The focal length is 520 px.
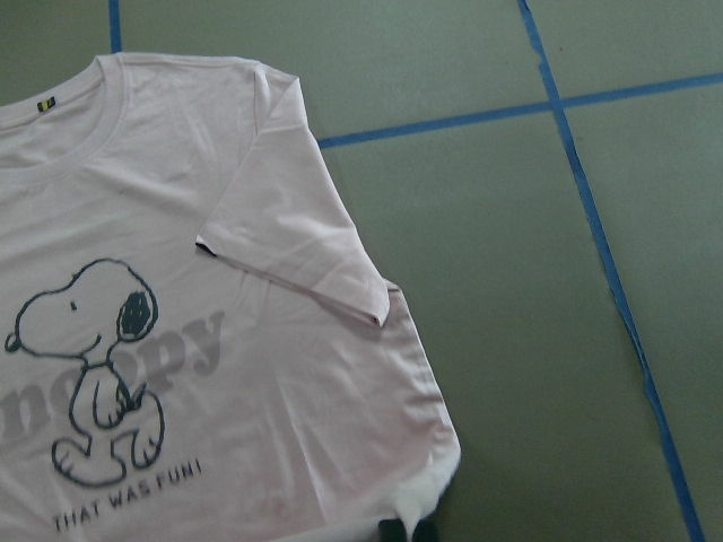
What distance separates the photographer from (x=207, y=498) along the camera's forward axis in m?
0.381

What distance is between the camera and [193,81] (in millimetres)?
490

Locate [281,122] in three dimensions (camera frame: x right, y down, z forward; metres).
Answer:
(-0.074, -0.134, 0.475)

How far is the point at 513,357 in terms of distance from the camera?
412mm

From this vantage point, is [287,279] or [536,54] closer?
[287,279]

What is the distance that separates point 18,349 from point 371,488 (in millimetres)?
298

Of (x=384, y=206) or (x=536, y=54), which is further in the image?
(x=536, y=54)

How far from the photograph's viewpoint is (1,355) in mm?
412

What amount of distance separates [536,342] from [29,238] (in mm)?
430

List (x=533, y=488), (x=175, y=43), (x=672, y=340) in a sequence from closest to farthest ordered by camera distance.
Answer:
(x=533, y=488)
(x=672, y=340)
(x=175, y=43)

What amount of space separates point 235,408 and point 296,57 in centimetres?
32.6

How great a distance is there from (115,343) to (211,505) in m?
0.146

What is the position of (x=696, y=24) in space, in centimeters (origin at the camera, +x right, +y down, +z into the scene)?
(32.4, -23.8, 50.5)

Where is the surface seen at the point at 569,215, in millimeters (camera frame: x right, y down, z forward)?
(177, -46, 447)

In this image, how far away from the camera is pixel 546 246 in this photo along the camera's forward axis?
438 millimetres

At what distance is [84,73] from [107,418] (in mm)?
320

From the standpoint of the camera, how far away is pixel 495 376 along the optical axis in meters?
0.407

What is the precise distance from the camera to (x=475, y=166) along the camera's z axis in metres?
0.461

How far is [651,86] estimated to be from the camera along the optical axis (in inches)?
19.05

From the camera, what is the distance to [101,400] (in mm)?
401

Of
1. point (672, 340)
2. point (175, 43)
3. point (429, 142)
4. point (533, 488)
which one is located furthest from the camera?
point (175, 43)

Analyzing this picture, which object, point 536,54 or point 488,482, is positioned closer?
point 488,482

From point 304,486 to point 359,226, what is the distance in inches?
8.25
